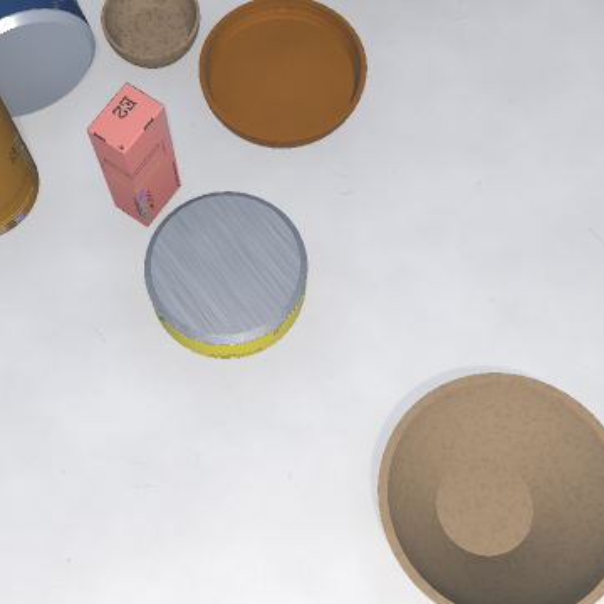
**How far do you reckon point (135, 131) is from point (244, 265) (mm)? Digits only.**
88

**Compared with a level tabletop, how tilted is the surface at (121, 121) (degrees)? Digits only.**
0

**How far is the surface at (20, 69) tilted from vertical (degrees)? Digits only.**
0

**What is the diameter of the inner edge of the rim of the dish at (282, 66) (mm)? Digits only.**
91

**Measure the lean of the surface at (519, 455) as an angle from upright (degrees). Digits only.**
40

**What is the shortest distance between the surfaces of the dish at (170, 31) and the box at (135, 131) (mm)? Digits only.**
56

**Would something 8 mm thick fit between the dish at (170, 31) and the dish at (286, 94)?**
no

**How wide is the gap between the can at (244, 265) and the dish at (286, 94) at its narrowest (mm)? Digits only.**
41

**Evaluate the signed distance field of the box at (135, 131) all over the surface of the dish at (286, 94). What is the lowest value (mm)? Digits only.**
41

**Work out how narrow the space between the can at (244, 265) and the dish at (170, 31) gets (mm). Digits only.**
94

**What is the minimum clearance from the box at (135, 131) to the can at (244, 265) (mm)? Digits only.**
15

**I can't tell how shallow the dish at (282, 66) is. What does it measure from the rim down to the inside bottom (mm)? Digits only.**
14

